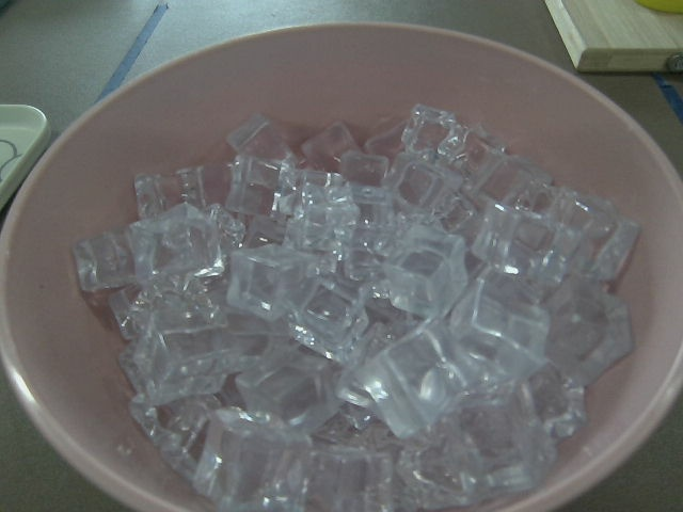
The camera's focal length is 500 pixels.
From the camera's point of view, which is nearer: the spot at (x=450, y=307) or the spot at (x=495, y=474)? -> Closer: the spot at (x=495, y=474)
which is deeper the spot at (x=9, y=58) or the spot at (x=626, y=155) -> The more distant is the spot at (x=9, y=58).
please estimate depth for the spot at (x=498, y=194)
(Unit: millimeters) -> 206 millimetres or so.
